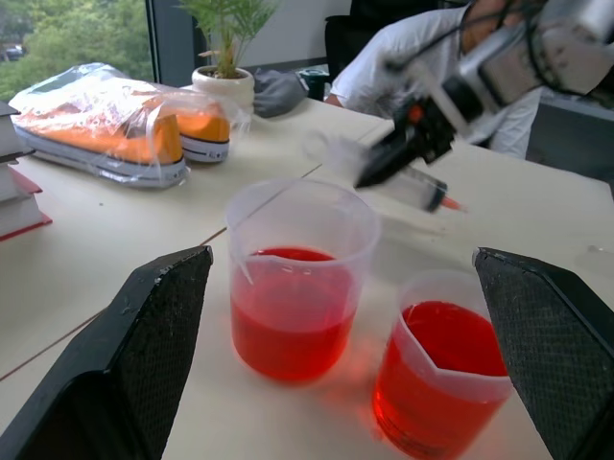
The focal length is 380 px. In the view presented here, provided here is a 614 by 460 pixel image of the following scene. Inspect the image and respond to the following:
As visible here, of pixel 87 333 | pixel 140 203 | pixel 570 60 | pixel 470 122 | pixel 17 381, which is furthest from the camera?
pixel 140 203

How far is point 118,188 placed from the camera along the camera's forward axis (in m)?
0.406

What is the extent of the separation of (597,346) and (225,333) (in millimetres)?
237

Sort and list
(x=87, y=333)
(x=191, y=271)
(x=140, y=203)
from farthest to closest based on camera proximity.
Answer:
(x=140, y=203)
(x=191, y=271)
(x=87, y=333)

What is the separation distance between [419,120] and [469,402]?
0.761ft

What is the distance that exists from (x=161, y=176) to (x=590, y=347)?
39.6cm

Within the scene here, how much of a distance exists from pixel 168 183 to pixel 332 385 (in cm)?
28.0

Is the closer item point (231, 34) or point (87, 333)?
point (87, 333)

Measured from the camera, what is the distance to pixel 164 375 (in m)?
0.069

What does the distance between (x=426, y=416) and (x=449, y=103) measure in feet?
0.805

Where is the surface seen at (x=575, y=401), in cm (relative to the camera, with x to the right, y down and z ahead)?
(4.5, 2.9, 6.3)

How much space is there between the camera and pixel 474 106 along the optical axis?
315 millimetres

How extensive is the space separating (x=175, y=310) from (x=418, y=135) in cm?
29.8

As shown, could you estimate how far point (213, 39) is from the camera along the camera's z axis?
534 mm

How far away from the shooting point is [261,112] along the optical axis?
0.640 metres

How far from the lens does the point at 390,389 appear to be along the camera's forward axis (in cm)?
20.0

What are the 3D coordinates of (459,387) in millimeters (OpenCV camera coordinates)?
(69, 71, 170)

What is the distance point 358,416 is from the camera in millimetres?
230

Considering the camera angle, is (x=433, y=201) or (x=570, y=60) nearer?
(x=570, y=60)

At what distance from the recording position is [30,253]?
1.025 feet

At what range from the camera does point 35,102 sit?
0.445 meters

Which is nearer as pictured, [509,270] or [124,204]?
[509,270]

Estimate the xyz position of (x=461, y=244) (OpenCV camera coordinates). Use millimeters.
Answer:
(160, 14, 391)
